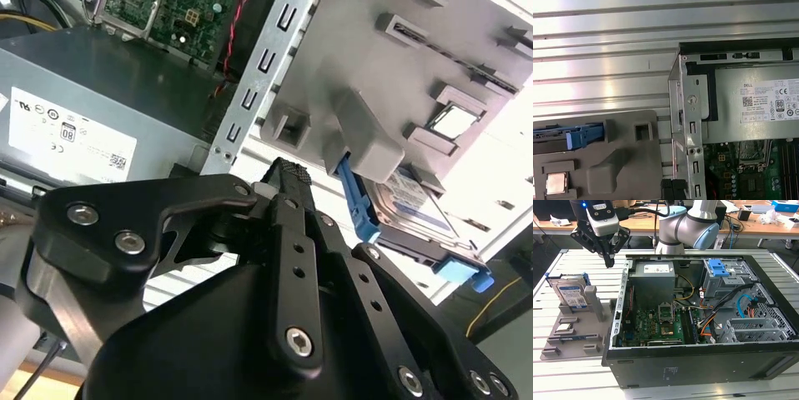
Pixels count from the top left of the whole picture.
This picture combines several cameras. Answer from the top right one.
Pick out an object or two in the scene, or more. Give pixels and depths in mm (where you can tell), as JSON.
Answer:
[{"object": "disk", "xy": [552, 136], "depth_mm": 215}, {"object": "tray", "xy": [617, 163]}]

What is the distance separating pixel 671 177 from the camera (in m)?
0.371

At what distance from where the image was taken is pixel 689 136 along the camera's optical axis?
206 mm

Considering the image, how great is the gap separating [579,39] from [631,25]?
96 millimetres

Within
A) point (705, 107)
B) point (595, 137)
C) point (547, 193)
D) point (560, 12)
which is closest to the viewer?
point (705, 107)

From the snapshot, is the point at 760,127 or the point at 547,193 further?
the point at 547,193

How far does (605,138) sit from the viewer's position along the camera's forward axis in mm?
326

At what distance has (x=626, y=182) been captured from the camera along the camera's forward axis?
0.360m

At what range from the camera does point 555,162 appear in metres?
0.346

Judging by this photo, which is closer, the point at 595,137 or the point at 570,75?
the point at 595,137

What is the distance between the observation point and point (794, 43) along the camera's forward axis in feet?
0.723

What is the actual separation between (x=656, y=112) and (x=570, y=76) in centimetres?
16.5

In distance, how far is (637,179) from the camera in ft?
1.186

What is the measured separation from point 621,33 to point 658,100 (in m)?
0.137

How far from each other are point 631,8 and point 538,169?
322 millimetres

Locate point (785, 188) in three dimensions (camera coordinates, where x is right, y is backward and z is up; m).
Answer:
(0.200, -0.359, -0.148)

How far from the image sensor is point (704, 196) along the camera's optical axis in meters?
0.202

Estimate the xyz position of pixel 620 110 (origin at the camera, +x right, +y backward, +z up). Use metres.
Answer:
(-0.080, -0.375, -0.019)
